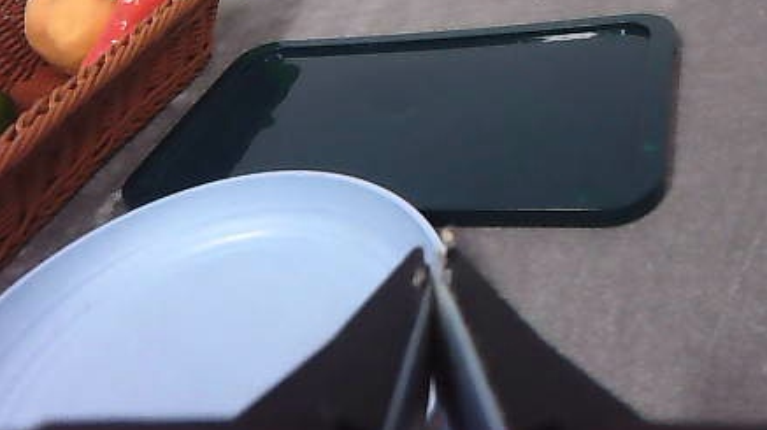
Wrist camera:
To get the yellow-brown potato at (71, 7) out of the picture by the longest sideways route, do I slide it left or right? right
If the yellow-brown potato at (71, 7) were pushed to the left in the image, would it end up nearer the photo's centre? no
